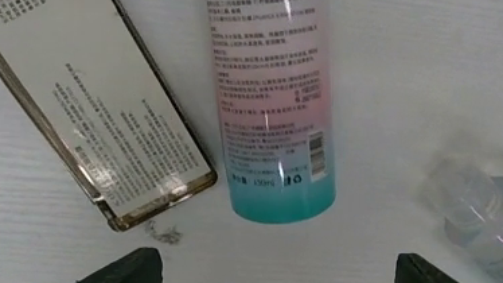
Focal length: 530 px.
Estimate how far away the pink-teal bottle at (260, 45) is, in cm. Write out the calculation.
Actual span ≈ 4.0 cm
Endpoints: (211, 49), (325, 41)
Span in the image = √((325 - 211)² + (49 - 41)²) = 114 px
Distance from the camera = focal length · actual span / span in the image = 530 · 4.0 / 114 = 18.6 cm
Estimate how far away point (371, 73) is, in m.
0.230
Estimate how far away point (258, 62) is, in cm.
17.7
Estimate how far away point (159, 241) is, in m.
0.244
